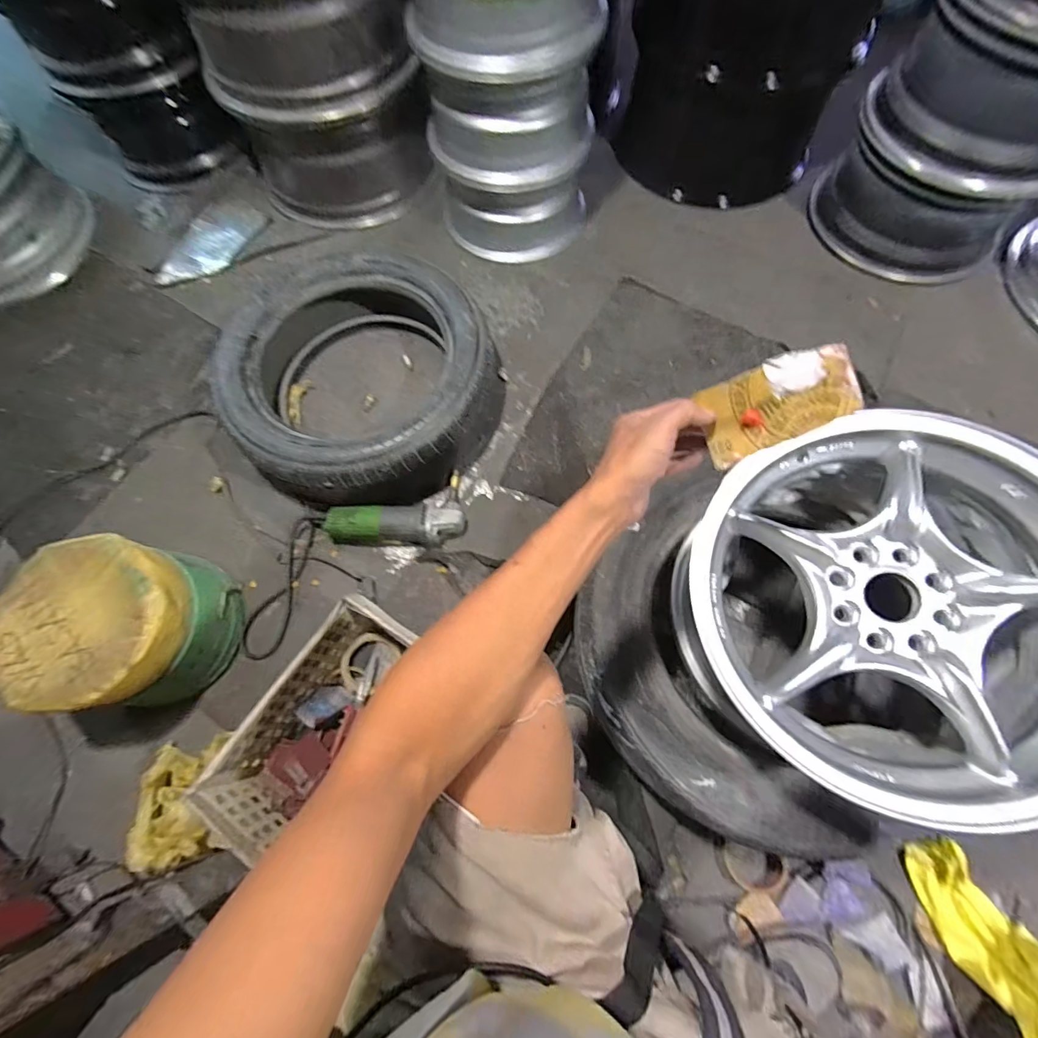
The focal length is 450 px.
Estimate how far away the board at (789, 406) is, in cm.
36.6
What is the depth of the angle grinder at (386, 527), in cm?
81.7
